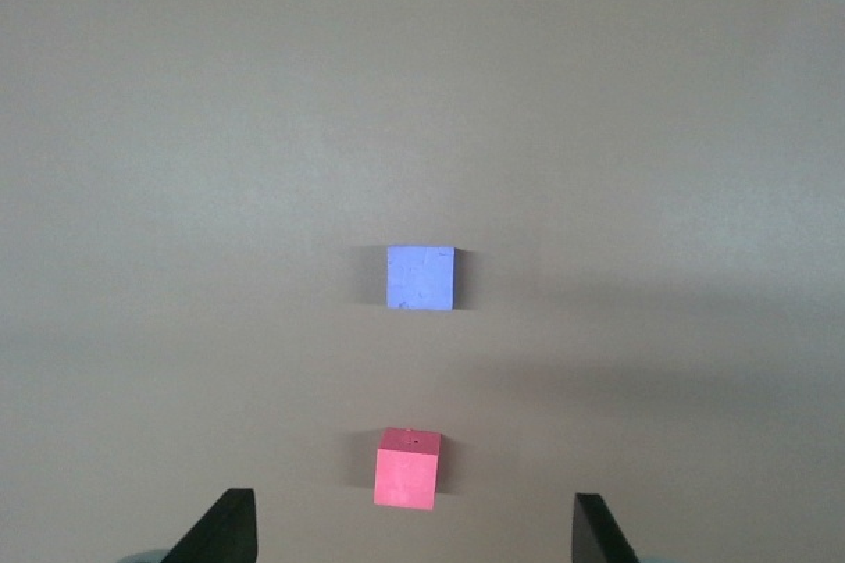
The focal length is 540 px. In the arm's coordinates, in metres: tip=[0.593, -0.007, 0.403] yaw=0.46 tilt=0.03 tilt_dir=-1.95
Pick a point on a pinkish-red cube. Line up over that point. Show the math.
Pinkish-red cube: at (410, 469)
Going straight down, the gripper lands at: (448, 337)
Offset right in the image ≈ -0.039 m
Offset up in the image ≈ -0.124 m
Image right, in the arm's axes = (cos(yaw), sin(yaw)) = (cos(0.46), sin(0.46)) = (0.896, 0.444)
Image up, in the arm's axes = (-sin(yaw), cos(yaw)) = (-0.444, 0.896)
Move = offset right × image right + offset up × image up = -0.039 × (0.896, 0.444) + (-0.124) × (-0.444, 0.896) = (0.020, -0.128) m
New position = tip + move = (0.593, -0.007) + (0.020, -0.128) = (0.613, -0.135) m
Length of the move = √(0.020² + (-0.128)²) = 0.130 m
Lined up already (within 0.02 m)? 0.130 ≥ 0.02, so no
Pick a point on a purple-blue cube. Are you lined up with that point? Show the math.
Purple-blue cube: at (421, 277)
Going straight down, the gripper lands at: (448, 337)
Offset right in the image ≈ -0.022 m
Offset up in the image ≈ 0.066 m
Image right, in the arm's axes = (cos(yaw), sin(yaw)) = (cos(0.46), sin(0.46)) = (0.896, 0.444)
Image up, in the arm's axes = (-sin(yaw), cos(yaw)) = (-0.444, 0.896)
Move = offset right × image right + offset up × image up = -0.022 × (0.896, 0.444) + 0.066 × (-0.444, 0.896) = (-0.049, 0.049) m
New position = tip + move = (0.593, -0.007) + (-0.049, 0.049) = (0.544, 0.042) m
Length of the move = √((-0.049)² + 0.049²) = 0.069 m
Lined up (within 0.02 m)? 0.069 ≥ 0.02, so no
